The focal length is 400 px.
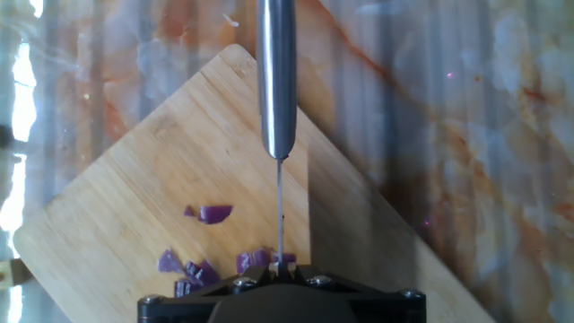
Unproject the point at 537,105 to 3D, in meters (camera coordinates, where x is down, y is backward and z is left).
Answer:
(-0.042, -0.328, -0.200)

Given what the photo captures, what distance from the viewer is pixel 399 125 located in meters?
0.329

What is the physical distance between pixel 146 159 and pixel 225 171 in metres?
0.062

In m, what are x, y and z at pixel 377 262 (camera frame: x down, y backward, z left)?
(0.078, -0.304, -0.066)

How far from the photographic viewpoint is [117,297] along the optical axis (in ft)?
0.997

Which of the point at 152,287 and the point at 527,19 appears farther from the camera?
the point at 527,19

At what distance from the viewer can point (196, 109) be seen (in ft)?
1.041

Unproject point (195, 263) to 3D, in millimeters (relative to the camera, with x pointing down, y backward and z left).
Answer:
(79, -305, 71)

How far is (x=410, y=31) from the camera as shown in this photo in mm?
336

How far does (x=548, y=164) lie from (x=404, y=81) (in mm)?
131

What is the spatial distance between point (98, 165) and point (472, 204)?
0.294 meters

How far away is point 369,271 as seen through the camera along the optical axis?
304 millimetres

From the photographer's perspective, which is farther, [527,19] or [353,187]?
[527,19]

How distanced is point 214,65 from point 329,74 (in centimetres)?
9.3

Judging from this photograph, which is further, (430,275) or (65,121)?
(65,121)

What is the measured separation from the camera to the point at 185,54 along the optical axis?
1.112 feet

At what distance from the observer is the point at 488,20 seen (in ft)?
1.100

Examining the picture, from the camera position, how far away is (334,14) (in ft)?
1.112

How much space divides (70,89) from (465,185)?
1.089ft

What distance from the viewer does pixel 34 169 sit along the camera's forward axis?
1.094 feet

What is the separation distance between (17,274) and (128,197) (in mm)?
108
